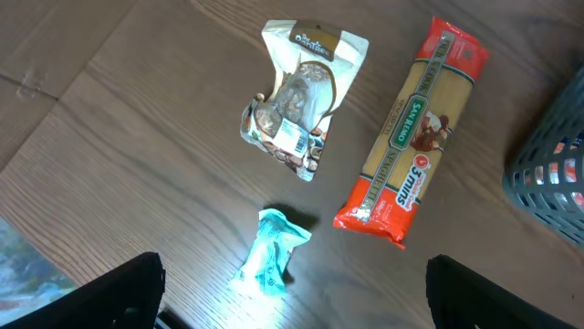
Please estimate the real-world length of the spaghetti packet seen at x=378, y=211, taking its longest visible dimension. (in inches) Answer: ~12.0 in
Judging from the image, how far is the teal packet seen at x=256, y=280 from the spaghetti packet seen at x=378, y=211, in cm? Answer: ~17.8 cm
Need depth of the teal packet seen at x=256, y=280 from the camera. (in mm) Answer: ~375 mm
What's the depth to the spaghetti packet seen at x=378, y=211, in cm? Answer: ~38.2 cm
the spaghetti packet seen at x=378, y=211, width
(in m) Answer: ~0.084 m
